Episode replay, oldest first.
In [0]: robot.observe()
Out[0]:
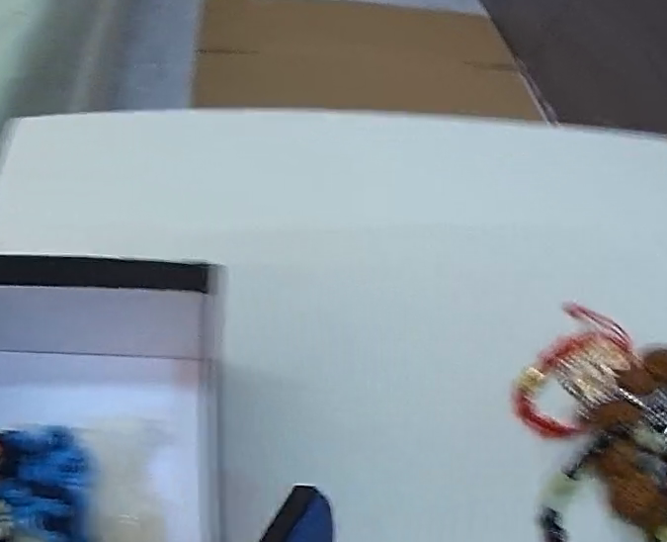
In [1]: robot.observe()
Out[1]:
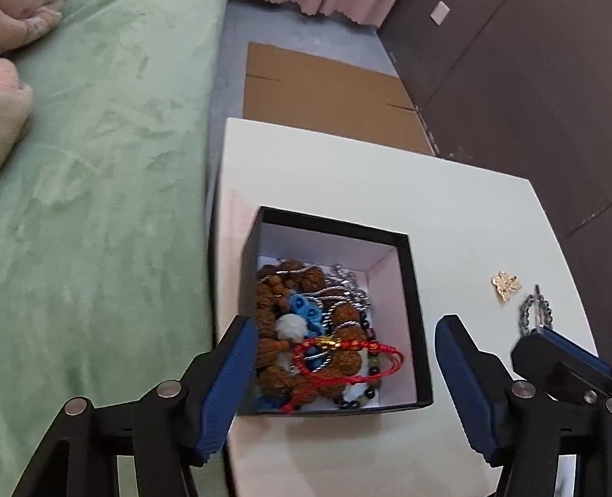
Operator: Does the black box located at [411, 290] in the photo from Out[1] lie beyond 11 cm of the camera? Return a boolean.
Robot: True
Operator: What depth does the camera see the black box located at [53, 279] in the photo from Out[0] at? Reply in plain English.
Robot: Relative to the camera, the black box located at [53, 279] in the photo from Out[0] sits at a depth of 19.2 cm.
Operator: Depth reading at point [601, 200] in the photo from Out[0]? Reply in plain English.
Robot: The picture puts point [601, 200] in the photo from Out[0] at a depth of 33.6 cm.
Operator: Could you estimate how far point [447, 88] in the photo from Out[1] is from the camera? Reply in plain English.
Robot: By my estimate, point [447, 88] in the photo from Out[1] is 108.6 cm from the camera.
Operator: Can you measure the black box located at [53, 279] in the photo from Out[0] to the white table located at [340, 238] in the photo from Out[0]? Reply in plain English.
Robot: From the black box located at [53, 279] in the photo from Out[0] to the white table located at [340, 238] in the photo from Out[0] it is 13.9 cm.
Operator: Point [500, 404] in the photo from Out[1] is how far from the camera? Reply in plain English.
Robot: Measured from the camera, point [500, 404] in the photo from Out[1] is 6.7 cm away.
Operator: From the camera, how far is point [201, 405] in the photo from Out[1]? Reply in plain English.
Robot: Looking through the camera, point [201, 405] in the photo from Out[1] is about 7.4 cm away.
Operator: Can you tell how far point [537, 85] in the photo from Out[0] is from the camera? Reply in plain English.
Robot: The camera's distance to point [537, 85] in the photo from Out[0] comes out to 119.3 cm.
